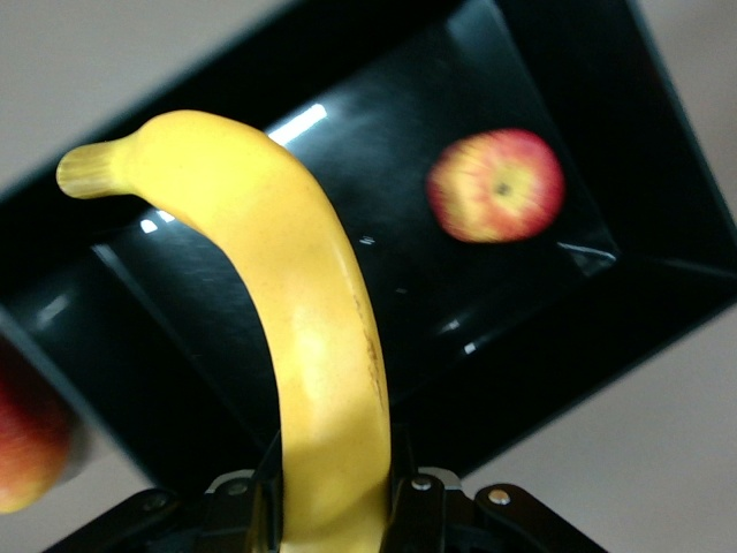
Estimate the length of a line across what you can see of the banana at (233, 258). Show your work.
Physical size ~ 12.9 cm
Endpoints: (150, 120), (386, 512)
Size in pixels = sqrt((386 - 150)**2 + (512 - 120)**2) = 458 px
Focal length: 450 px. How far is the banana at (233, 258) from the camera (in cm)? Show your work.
Distance = focal length * physical size / size in pixels = 450 * 12.9 / 458 = 12.7 cm
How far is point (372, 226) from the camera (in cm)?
30.7
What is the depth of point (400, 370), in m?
0.331
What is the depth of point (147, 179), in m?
0.126
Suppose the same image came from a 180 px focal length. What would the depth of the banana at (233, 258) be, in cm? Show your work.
Distance = focal length * physical size / size in pixels = 180 * 12.9 / 458 = 5.1 cm
